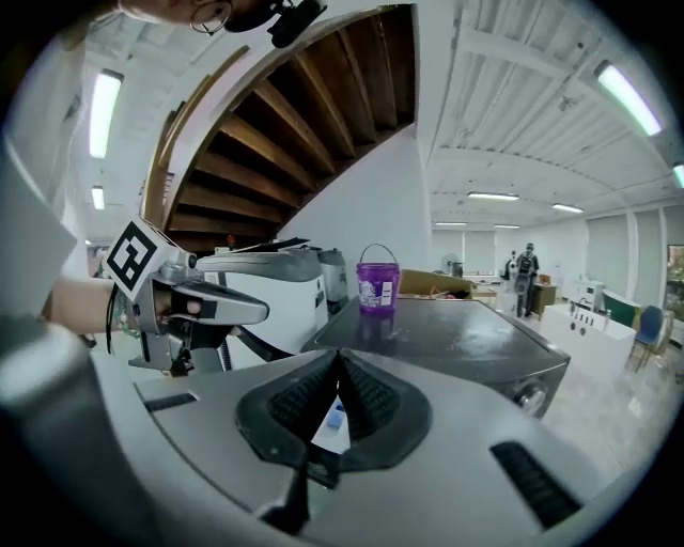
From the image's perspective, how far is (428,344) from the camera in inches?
13.15

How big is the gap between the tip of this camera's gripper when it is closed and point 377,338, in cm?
31.4

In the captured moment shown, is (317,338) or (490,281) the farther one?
(490,281)

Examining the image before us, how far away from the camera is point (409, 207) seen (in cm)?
147.9

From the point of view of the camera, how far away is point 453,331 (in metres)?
0.38

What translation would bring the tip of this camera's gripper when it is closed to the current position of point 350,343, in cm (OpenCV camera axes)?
(2.2, 11.7, 25.4)

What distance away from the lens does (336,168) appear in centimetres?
156.4

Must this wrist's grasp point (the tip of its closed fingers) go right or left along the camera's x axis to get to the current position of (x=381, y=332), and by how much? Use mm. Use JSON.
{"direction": "right", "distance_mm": 106}

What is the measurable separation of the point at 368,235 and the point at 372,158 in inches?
32.52

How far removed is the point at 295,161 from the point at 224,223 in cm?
87.4

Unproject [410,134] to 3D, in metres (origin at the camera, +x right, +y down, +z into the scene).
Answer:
(0.711, -1.458, 1.330)

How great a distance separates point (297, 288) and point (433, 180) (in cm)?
340.3

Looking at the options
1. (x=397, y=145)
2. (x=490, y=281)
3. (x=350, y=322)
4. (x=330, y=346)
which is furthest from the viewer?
(x=490, y=281)

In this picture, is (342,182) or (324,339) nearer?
(324,339)

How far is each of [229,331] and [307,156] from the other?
1519 millimetres

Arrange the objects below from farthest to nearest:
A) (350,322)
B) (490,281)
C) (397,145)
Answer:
1. (490,281)
2. (397,145)
3. (350,322)

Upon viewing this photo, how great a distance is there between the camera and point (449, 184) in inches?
107.35

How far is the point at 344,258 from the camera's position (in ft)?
5.60

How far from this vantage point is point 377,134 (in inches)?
54.13

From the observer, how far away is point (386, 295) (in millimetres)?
549

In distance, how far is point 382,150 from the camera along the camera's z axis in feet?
4.70

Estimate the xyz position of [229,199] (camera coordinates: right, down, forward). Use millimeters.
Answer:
(-954, -602, 1114)

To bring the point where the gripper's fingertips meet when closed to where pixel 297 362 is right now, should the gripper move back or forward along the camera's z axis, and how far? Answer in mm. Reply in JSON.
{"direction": "back", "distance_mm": 25}

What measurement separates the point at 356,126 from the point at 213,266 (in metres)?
1.57

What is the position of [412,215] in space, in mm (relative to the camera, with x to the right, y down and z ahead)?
(677, -558, 1485)

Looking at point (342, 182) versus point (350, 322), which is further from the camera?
point (342, 182)

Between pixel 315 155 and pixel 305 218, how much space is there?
2.323 ft
